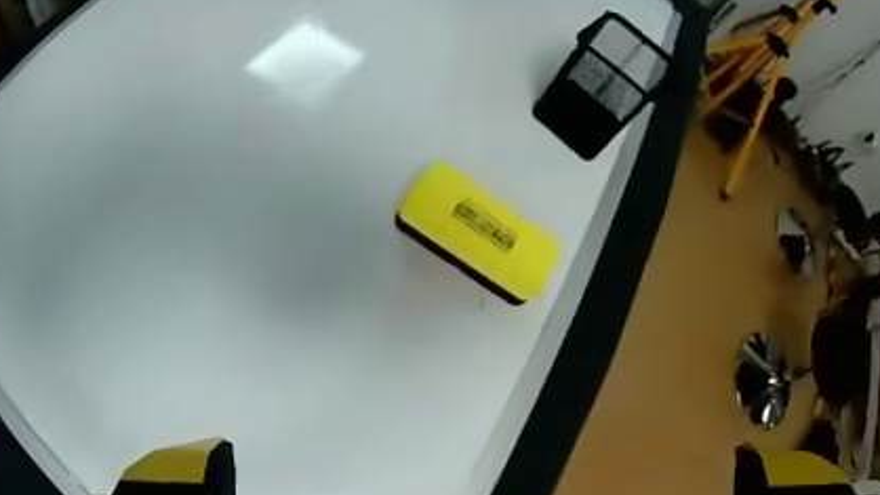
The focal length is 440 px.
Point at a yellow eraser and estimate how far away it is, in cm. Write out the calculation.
Pixel: (447, 215)
Edge pixels: (410, 186), (546, 282)
Size in pixels = sqrt((546 - 410)^2 + (282 - 186)^2) = 166 px
Real size: about 11.2 cm
Depth = focal length * real size / size in pixels = 440 * 11.2 / 166 = 29.7 cm
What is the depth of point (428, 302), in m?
0.292
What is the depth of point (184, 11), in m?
0.306
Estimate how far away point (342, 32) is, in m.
0.351
